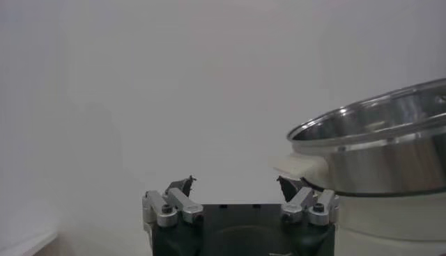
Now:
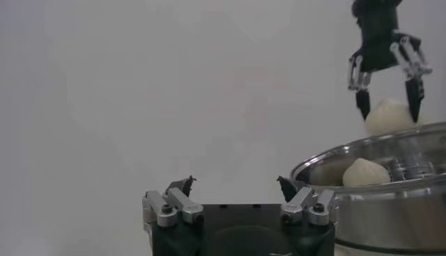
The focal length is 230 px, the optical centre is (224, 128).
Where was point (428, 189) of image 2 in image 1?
[418, 133]
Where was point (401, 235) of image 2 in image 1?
[392, 179]
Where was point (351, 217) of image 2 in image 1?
[345, 167]
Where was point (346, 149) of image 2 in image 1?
[343, 112]
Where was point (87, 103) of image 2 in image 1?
[83, 77]
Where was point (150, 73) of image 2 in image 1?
[145, 44]
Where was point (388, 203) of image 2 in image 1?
[381, 149]
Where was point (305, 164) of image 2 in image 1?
[302, 127]
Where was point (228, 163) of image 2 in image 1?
[227, 132]
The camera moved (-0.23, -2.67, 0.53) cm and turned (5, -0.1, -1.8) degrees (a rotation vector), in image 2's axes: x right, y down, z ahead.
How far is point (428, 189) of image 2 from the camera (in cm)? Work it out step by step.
Match in image 1: (418, 133)
Lens distortion: small
Without the rotation = (418, 133) rotated by (-5, 0.1, 1.8) degrees = (419, 159)
Parallax in y = 159 − 189 = -30 px
Pixels from centre = 159 − 128 = 31 px
Depth = (focal length × move down − pixels from centre × move ahead) / parallax = (230 × (-2.67) − 31 × 0.53) / (-30) = (-614.1 − 16.43) / (-30) = -630.53 / (-30) = 21.0 cm
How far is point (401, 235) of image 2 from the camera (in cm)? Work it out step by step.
Match in image 1: (392, 179)
Lens distortion: small
Without the rotation = (392, 179) rotated by (-5, 0.1, 1.8) degrees = (395, 206)
Parallax in y = 206 − 235 = -29 px
Pixels from centre = 206 − 128 = 78 px
Depth = (focal length × move down − pixels from centre × move ahead) / parallax = (230 × (-2.67) − 78 × 0.53) / (-29) = (-614.1 − 41.34) / (-29) = -655.44 / (-29) = 22.6 cm
